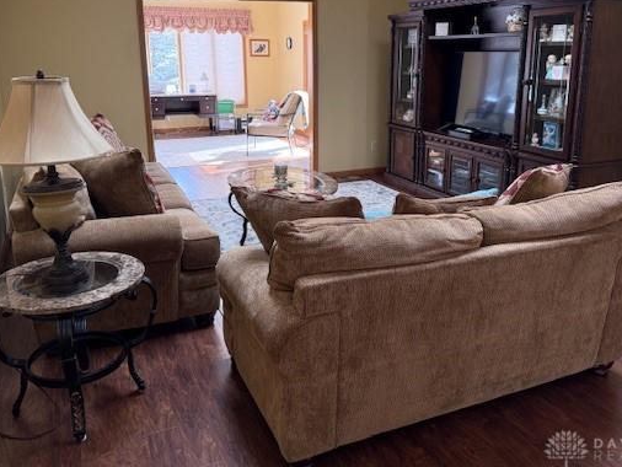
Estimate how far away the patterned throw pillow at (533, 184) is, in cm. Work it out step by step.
Endpoints: (498, 196), (569, 181)
Physical span ~ 30.7 cm
Apparent span = sqrt((569 - 498)**2 + (196 - 181)**2) = 73 px
Focal length ~ 540 px
Distance = focal length * physical span / apparent span = 540 * 30.7 / 73 = 227.1 cm
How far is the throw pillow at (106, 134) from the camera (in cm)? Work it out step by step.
Endpoints: (95, 114), (123, 150)
Physical span ~ 34.5 cm
Apparent span = sqrt((123 - 95)**2 + (150 - 114)**2) = 46 px
Distance = focal length * physical span / apparent span = 540 * 34.5 / 46 = 405.0 cm
